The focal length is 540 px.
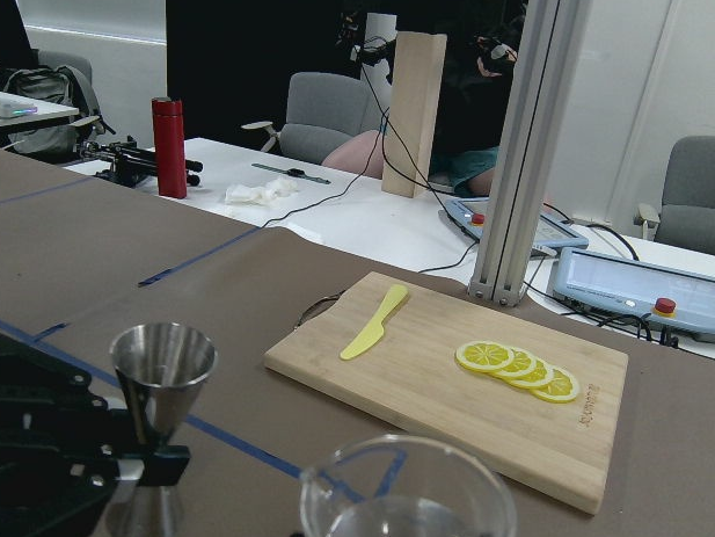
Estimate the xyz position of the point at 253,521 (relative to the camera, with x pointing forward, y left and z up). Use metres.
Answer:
(0.395, 0.077, -0.187)

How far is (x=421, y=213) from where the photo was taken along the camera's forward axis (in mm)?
1307

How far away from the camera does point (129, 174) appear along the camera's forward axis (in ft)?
4.187

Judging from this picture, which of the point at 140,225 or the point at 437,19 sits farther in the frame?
the point at 437,19

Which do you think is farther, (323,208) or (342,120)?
(342,120)

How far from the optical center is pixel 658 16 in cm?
208.4

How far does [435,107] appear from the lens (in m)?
1.382

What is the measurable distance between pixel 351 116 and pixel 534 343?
2084 mm

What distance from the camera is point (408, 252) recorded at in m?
1.100

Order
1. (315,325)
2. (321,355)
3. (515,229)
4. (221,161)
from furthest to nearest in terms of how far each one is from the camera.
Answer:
(221,161)
(515,229)
(315,325)
(321,355)

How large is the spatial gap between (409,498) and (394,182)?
3.806 ft

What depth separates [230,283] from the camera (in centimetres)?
71.2

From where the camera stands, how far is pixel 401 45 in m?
1.280

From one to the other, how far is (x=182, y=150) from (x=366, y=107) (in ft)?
4.638

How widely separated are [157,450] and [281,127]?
8.808 ft

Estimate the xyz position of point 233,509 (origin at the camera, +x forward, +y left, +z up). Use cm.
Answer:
(40.3, 9.4, -18.2)

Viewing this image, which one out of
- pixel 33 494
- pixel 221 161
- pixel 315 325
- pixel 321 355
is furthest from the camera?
pixel 221 161

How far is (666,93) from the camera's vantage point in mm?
2168

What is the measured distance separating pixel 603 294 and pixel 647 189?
5.490 feet

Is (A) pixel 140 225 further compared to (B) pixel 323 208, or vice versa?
(B) pixel 323 208

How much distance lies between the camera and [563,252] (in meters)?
1.079

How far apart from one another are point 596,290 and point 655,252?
1.099ft

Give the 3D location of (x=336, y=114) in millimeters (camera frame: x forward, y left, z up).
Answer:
(2550, 99, 733)
